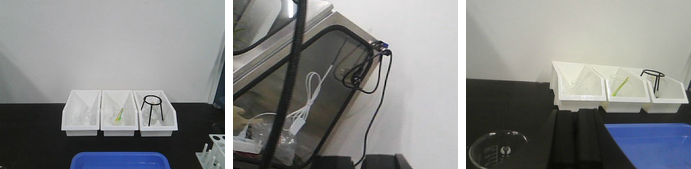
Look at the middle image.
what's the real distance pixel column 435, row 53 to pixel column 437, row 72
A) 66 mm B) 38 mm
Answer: A
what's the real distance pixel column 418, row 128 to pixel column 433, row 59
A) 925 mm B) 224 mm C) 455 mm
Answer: B
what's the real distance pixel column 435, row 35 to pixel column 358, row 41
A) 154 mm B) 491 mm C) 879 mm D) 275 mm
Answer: D
